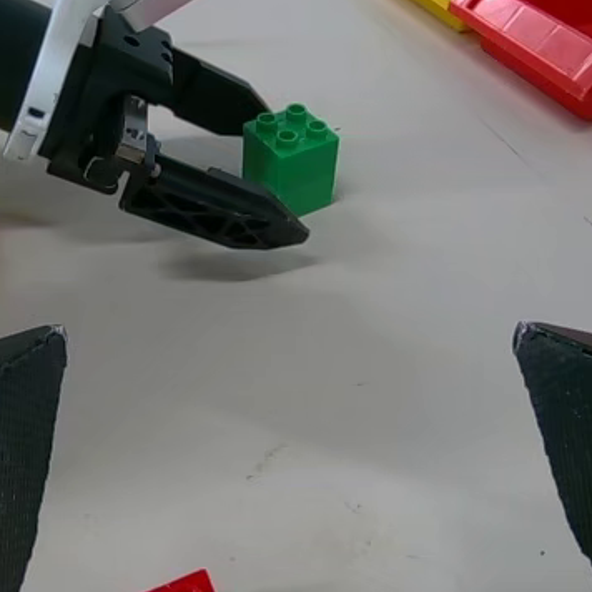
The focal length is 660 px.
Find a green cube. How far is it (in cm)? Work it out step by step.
Position in the image: (291, 148)
Opposite edges: (242, 155), (337, 163)
Apparent size = sqrt((337 - 242)^2 + (163 - 155)^2) = 95 px
Actual size: about 4.1 cm
Depth = focal length * actual size / apparent size = 660 * 4.1 / 95 = 28.5 cm
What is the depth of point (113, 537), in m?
0.186
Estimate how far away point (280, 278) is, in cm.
26.2
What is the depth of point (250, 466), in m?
0.204
